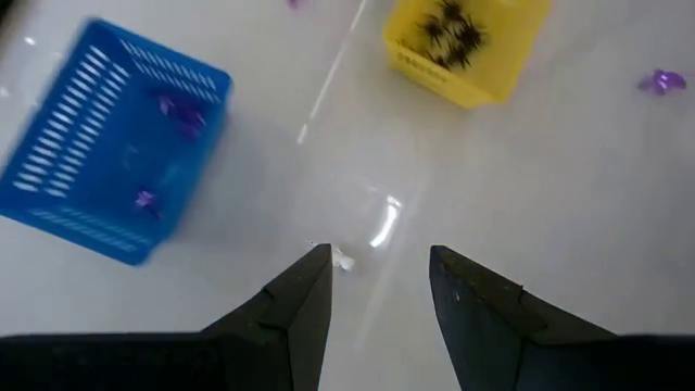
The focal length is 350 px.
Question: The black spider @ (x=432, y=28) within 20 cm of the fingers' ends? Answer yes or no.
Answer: no

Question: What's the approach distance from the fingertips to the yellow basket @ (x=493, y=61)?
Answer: 26.4 cm

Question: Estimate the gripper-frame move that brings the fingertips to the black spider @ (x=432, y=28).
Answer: right 6.8 cm, up 9.5 cm, forward 27.9 cm

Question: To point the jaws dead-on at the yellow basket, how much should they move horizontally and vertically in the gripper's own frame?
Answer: right 12.6 cm, up 6.5 cm

